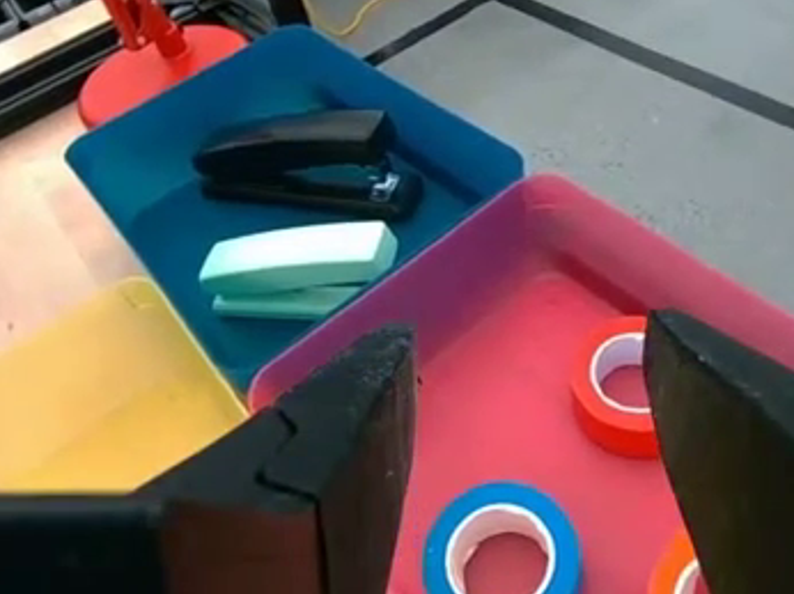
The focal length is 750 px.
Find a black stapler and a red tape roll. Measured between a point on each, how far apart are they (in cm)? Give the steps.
Black stapler: pixel (308, 161), depth ≈ 45.7 cm
Red tape roll: pixel (616, 425), depth ≈ 32.1 cm
Offset in the image plane ≈ 20.2 cm
Depth offset = 45.7 - 32.1 = 13.6 cm
Total distance = sqrt(offset in the image plane^2 + depth offset^2) = sqrt(20.2^2 + 13.6^2) = 24.4 cm
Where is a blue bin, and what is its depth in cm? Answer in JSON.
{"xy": [294, 74], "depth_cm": 54.5}
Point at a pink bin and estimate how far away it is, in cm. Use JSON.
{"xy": [549, 264], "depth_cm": 41.2}
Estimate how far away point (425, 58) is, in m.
2.15
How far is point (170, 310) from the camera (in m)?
0.39
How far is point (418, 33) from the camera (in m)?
2.28
